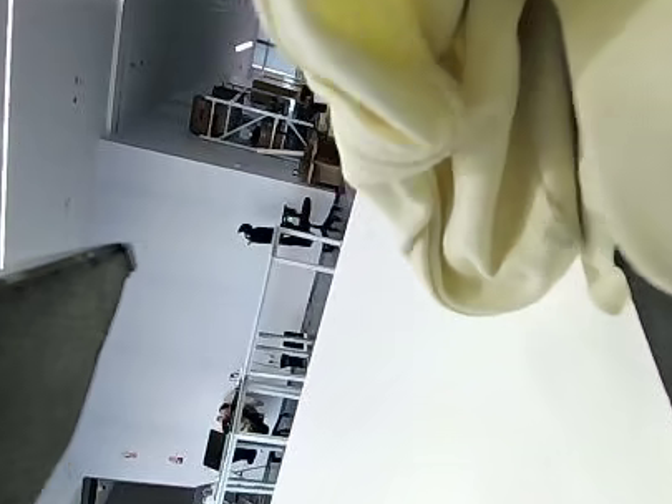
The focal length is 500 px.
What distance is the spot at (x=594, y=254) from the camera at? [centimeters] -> 9 centimeters
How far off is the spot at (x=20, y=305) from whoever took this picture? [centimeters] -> 7 centimeters
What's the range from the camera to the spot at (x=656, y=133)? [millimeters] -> 55 millimeters
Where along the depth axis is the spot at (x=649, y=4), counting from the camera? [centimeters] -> 5 centimeters
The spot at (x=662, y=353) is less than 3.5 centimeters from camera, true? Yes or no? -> no
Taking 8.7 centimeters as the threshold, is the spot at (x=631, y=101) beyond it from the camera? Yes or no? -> no
